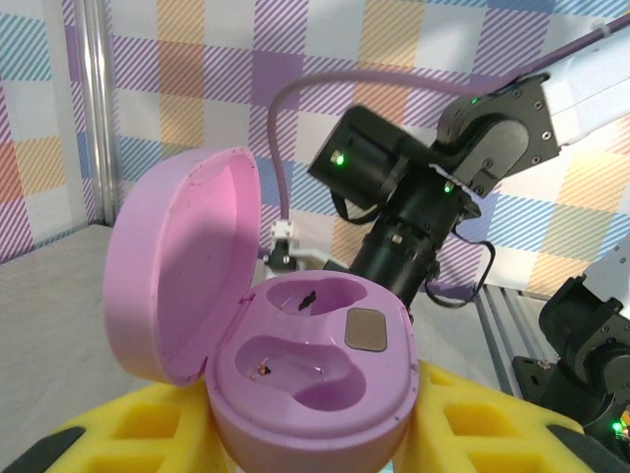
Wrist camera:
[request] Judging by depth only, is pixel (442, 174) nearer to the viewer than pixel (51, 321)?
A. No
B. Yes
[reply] B. Yes
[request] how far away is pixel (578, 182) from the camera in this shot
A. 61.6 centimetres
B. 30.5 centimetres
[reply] A. 61.6 centimetres
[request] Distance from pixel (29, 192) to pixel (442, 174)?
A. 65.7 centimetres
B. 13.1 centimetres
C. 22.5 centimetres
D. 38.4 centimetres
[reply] A. 65.7 centimetres
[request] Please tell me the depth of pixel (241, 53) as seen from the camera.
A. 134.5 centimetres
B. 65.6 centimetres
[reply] B. 65.6 centimetres
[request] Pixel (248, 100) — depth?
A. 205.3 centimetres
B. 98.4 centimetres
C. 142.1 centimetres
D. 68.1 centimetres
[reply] D. 68.1 centimetres
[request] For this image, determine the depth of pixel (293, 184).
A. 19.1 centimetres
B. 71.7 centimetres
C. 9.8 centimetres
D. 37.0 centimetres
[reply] B. 71.7 centimetres
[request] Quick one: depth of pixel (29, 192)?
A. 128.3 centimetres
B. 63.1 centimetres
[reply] B. 63.1 centimetres
